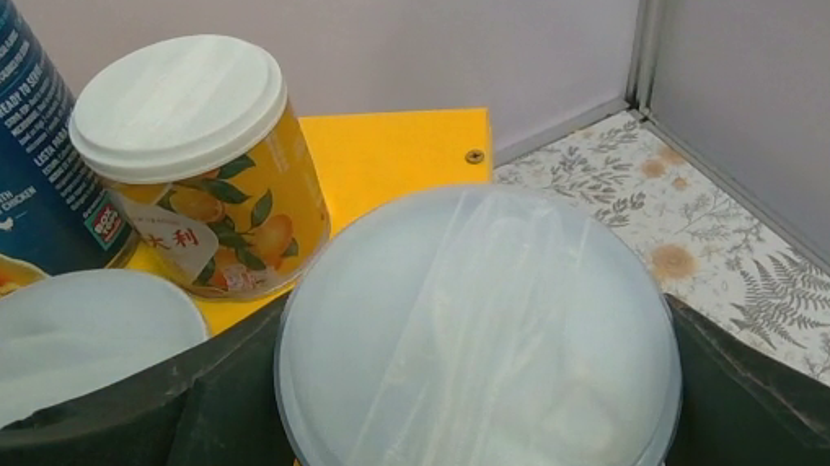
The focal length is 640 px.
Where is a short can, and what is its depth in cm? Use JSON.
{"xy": [186, 126], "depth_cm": 18.7}
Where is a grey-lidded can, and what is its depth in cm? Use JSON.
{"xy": [44, 217], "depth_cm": 21.1}
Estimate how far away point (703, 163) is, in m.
0.776
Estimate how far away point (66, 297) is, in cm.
15.1
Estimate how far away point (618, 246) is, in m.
0.134
